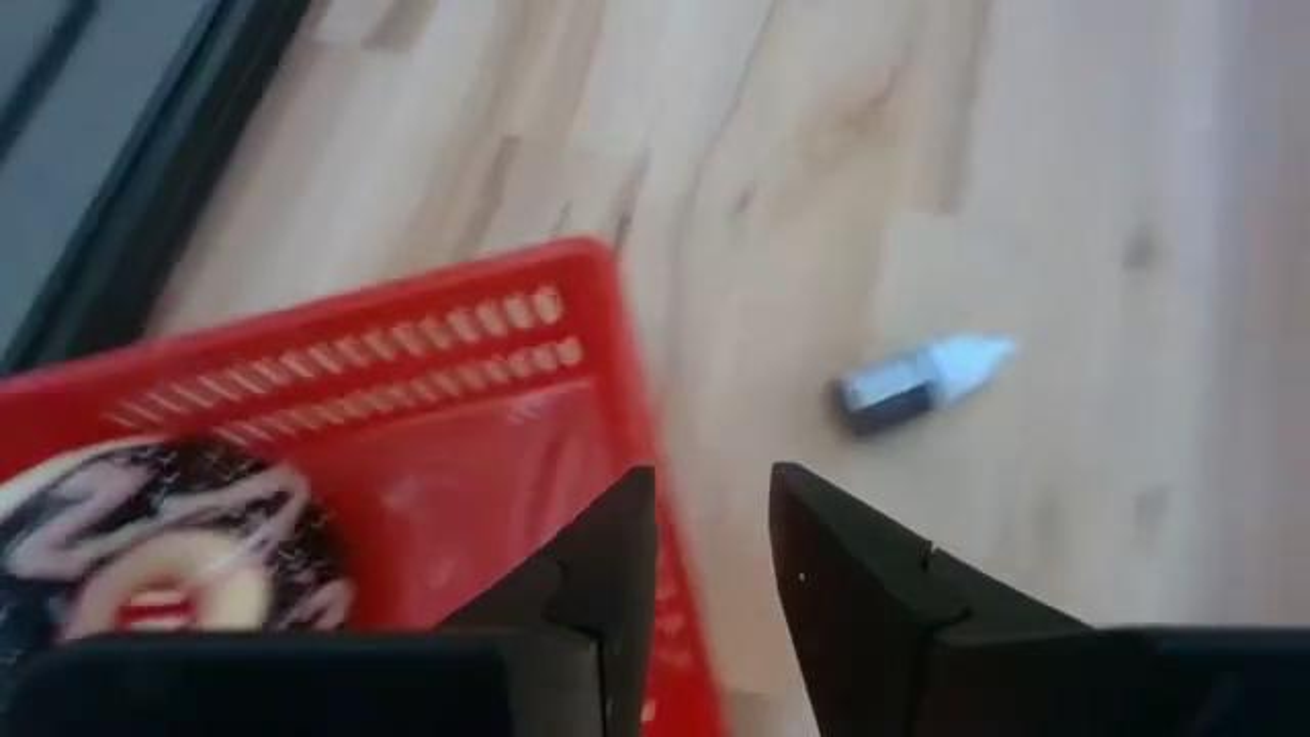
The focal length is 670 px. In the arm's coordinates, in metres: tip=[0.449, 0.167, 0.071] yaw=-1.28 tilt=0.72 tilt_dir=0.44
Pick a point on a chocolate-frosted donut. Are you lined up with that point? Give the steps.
Chocolate-frosted donut: at (166, 535)
Where the gripper would land, going straight down: (735, 543)
Error right in the picture: about -0.121 m
Error up in the picture: about -0.002 m
Picture right, in the arm's axes = (cos(yaw), sin(yaw)) = (cos(-1.28), sin(-1.28)) = (0.287, -0.958)
Picture up, in the arm's axes = (-sin(yaw), cos(yaw)) = (0.958, 0.287)
Move = error right * picture right + error up * picture up = -0.121 * (0.287, -0.958) + (-0.002) * (0.958, 0.287) = (-0.037, 0.115) m
New position = tip + move = (0.449, 0.167) + (-0.037, 0.115) = (0.412, 0.282) m
Length of the move = sqrt((-0.037)^2 + 0.115^2) = 0.121 m
Lined up (within 0.02 m)? 0.121 >= 0.02, so no
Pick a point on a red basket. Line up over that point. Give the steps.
Red basket: at (439, 387)
Where the gripper would land, going straight down: (735, 543)
Error right in the picture: about -0.080 m
Error up in the picture: about 0.042 m
Picture right, in the arm's axes = (cos(yaw), sin(yaw)) = (cos(-1.28), sin(-1.28)) = (0.287, -0.958)
Picture up, in the arm's axes = (-sin(yaw), cos(yaw)) = (0.958, 0.287)
Move = error right * picture right + error up * picture up = -0.080 * (0.287, -0.958) + 0.042 * (0.958, 0.287) = (0.017, 0.089) m
New position = tip + move = (0.449, 0.167) + (0.017, 0.089) = (0.466, 0.256) m
Length of the move = sqrt(0.017^2 + 0.089^2) = 0.091 m
Already lined up (within 0.02 m)? 0.091 >= 0.02, so no
